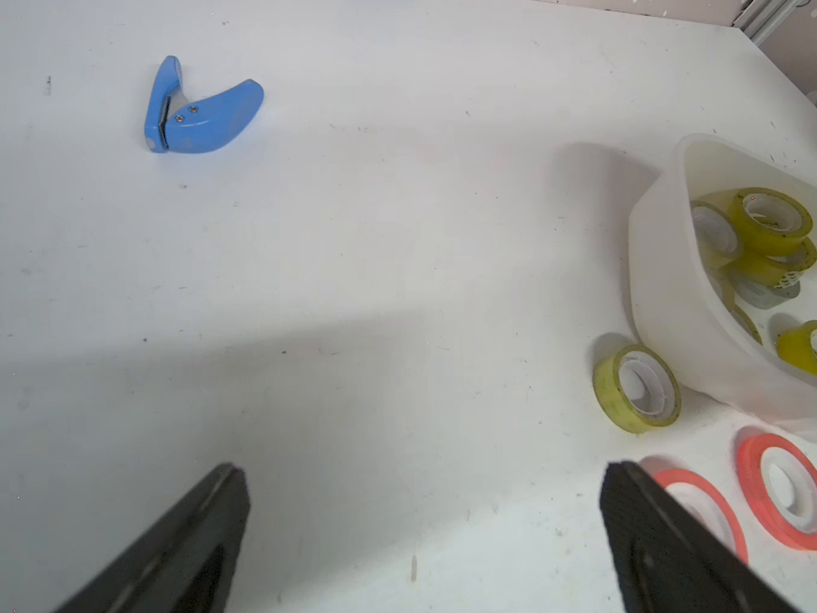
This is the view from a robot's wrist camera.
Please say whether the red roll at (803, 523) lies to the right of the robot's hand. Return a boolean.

True

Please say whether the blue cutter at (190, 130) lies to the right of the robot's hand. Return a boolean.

False

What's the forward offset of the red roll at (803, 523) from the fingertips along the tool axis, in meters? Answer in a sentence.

Along the gripper's pointing direction, the red roll at (803, 523) lies ahead of the fingertips by 0.072 m.

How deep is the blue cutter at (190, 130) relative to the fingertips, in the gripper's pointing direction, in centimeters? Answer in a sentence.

Along where the gripper points, the separation between its tips and the blue cutter at (190, 130) is 16.1 cm.

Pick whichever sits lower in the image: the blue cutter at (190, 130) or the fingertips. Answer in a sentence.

The fingertips are lower in the image.

